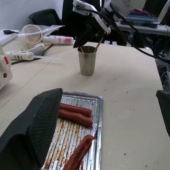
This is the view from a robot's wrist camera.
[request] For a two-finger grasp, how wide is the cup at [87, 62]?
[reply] 5 centimetres.
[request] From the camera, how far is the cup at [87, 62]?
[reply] 43 centimetres.
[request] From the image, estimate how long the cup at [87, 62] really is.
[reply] 9 centimetres.
